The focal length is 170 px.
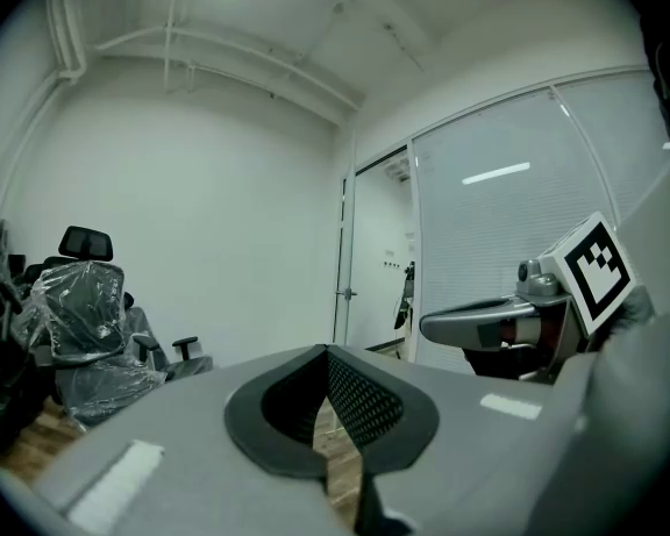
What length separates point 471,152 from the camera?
85.3cm

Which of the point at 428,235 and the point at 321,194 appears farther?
the point at 321,194

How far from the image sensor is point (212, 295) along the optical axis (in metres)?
1.275

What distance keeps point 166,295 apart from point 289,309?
110.3 cm

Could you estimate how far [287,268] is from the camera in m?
1.704

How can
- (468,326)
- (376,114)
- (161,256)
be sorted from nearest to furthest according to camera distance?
(468,326) → (161,256) → (376,114)

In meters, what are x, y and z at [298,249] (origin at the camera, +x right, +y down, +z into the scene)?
(-0.378, -0.193, 1.780)

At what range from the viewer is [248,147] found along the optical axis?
1433 mm

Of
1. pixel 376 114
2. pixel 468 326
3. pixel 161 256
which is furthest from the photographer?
pixel 376 114

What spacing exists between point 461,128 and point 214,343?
8.374 ft

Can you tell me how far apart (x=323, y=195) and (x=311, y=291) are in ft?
3.701

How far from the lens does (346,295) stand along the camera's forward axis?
989mm

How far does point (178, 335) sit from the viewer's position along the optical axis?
1079 millimetres

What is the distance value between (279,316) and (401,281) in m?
1.167

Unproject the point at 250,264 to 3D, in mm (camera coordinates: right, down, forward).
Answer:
(-763, -30, 1486)

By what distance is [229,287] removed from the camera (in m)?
1.368

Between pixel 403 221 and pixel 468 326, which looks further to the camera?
pixel 403 221

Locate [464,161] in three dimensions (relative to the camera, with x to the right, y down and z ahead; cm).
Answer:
(85.3, -69.0, 89.7)

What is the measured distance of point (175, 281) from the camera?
1.087 meters

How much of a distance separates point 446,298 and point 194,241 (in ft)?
6.183

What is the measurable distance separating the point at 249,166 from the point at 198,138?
0.574 meters

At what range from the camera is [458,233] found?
946mm
